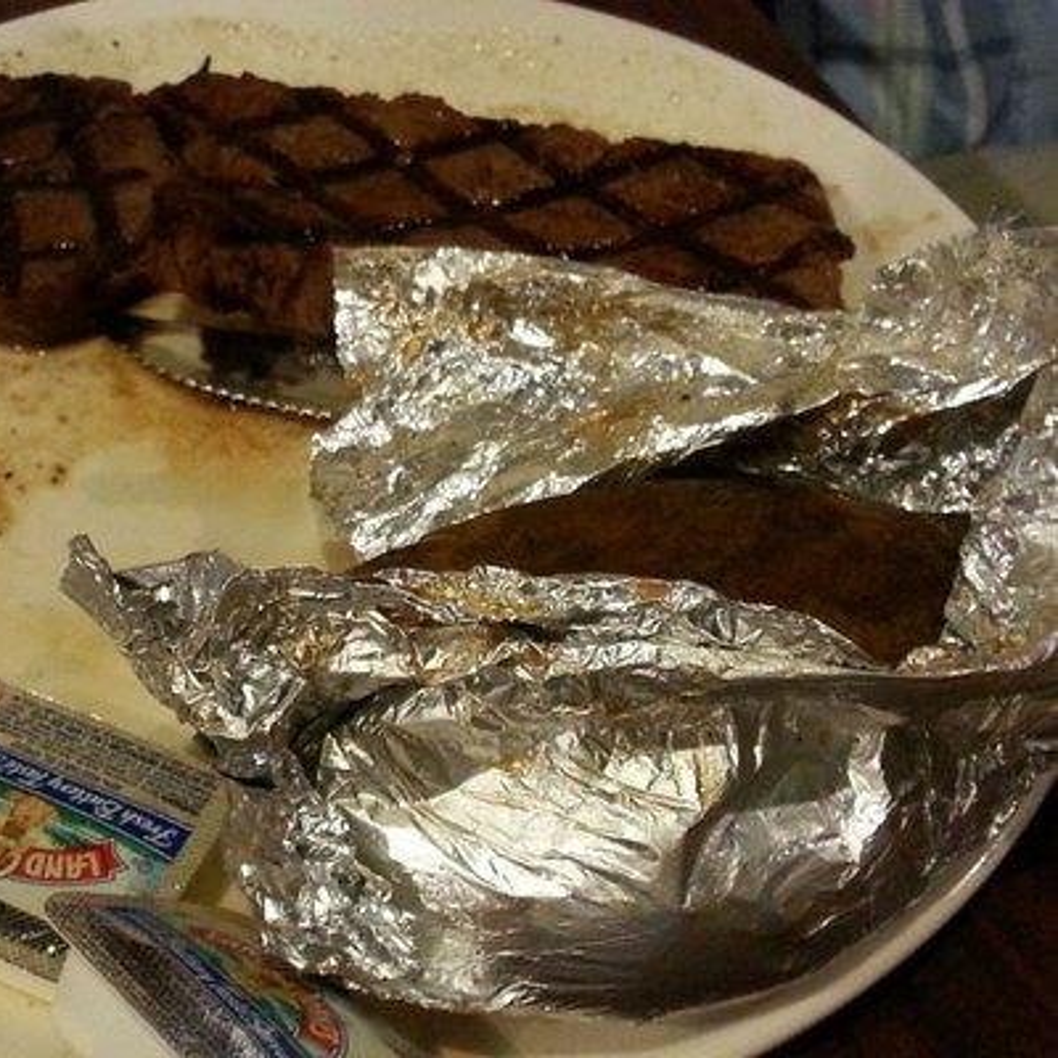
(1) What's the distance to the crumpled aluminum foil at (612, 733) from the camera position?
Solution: 33.5 cm
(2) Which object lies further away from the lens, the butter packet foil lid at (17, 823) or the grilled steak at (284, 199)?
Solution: the grilled steak
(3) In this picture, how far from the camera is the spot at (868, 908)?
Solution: 34.2 cm
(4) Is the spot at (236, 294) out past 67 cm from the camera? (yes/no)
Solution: no
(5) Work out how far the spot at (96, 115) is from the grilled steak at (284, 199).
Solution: 4.9 cm
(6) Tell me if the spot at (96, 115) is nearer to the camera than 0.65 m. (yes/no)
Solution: yes
